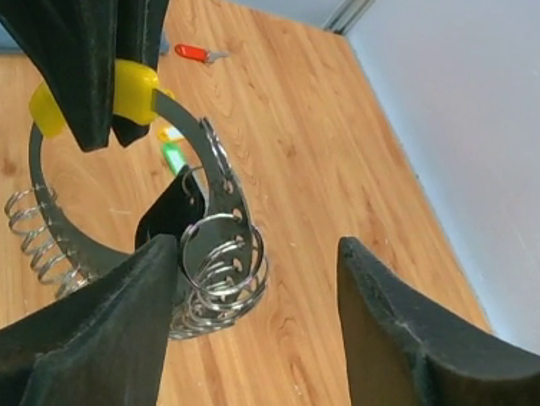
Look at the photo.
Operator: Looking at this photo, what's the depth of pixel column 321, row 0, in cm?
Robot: 98.7 cm.
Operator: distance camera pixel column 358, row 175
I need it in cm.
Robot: 78.7 cm.
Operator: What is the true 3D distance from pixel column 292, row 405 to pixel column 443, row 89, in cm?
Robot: 56.0 cm.
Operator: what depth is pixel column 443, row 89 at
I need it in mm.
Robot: 865 mm.
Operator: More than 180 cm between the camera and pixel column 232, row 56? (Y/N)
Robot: N.
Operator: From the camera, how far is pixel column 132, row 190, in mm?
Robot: 557 mm.
